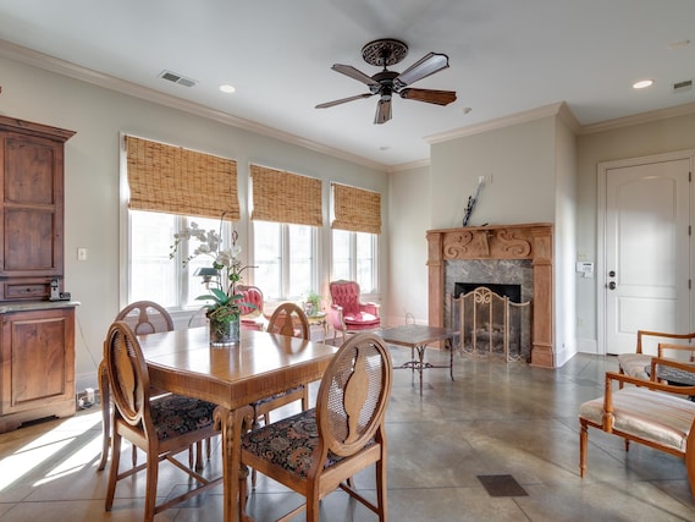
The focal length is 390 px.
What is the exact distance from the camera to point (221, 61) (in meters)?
3.46

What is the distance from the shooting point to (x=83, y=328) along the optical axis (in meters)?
3.56

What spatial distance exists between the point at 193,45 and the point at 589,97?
4065 mm

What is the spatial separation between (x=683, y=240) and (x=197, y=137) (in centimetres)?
579

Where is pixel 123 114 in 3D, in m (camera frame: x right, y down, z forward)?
(-2.23, -1.46, 3.87)

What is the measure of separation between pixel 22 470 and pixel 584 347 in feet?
19.4

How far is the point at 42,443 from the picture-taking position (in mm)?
2671

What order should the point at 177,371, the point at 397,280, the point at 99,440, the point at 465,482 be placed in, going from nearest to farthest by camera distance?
the point at 177,371, the point at 465,482, the point at 99,440, the point at 397,280

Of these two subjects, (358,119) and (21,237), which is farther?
(358,119)

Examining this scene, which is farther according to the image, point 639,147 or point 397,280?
point 397,280

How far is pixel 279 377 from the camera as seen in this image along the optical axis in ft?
5.44

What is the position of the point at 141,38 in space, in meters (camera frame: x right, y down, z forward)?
(-1.65, -1.77, 3.10)

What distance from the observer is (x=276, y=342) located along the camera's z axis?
2.22m

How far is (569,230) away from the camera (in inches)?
198

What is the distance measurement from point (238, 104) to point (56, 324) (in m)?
2.84

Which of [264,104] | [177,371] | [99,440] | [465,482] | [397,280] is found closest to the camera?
[177,371]

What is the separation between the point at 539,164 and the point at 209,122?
393 centimetres

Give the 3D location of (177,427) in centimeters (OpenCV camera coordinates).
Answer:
(-80, 78, 183)

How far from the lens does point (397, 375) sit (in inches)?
170

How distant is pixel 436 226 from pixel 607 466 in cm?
367

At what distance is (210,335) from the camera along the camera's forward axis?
7.00ft

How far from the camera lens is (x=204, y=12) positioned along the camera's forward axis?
9.14 feet

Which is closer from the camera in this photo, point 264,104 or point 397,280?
point 264,104
